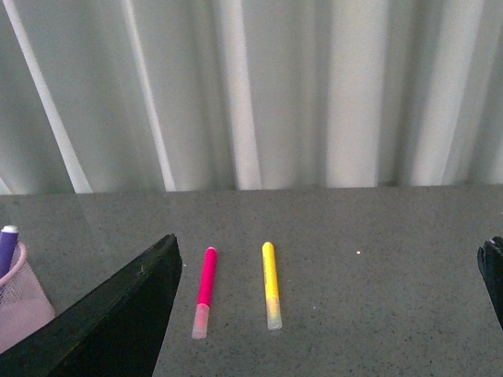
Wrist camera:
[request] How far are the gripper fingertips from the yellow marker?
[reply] 36.7 cm
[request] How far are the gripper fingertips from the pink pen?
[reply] 38.8 cm
